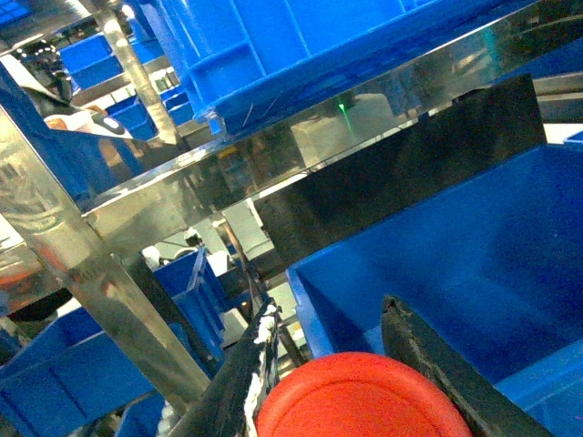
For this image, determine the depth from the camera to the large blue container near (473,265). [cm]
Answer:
61.6
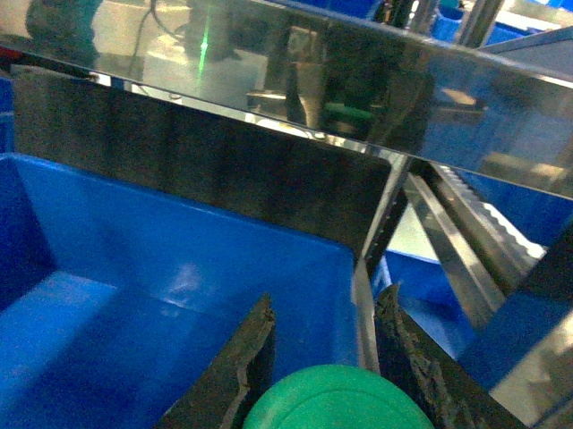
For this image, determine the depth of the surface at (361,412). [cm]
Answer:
6.8
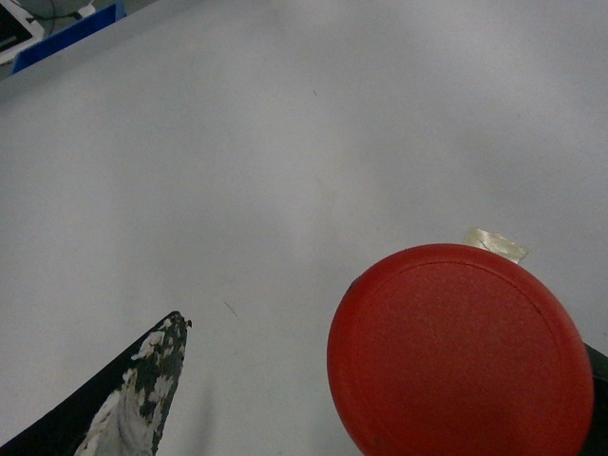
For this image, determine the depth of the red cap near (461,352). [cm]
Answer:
6.4
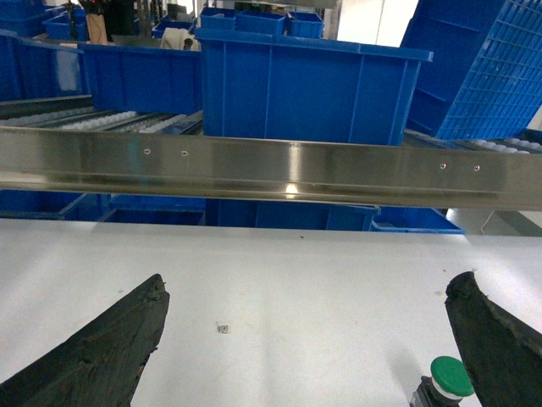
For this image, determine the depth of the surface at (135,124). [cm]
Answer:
87.3
